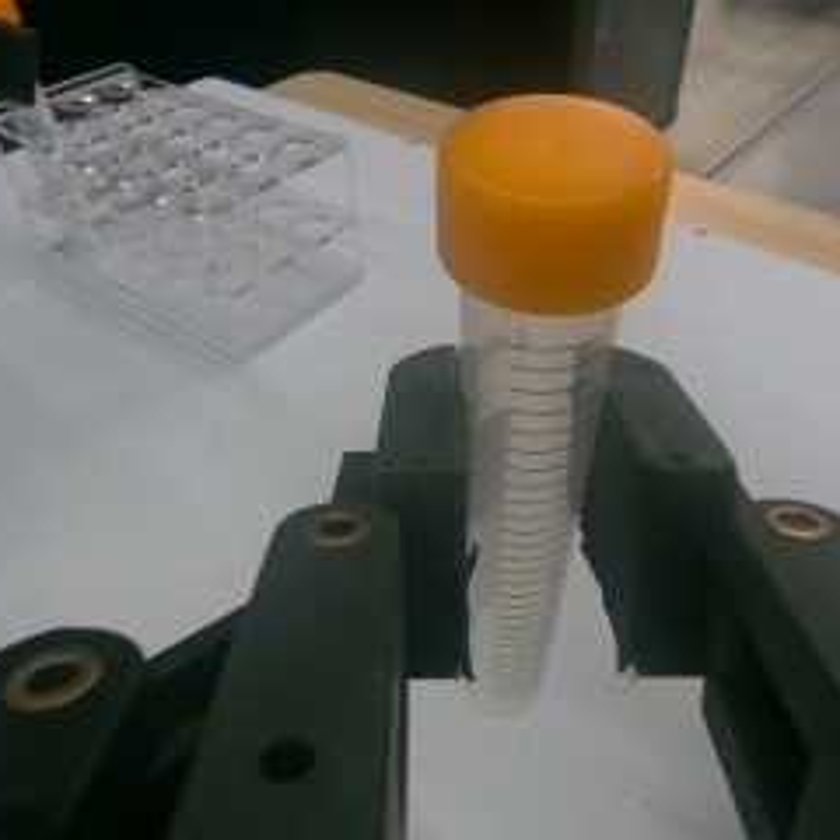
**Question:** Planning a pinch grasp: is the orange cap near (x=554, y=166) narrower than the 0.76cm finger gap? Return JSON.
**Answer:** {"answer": false}

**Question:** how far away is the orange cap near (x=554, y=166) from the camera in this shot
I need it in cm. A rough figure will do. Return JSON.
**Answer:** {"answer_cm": 6}

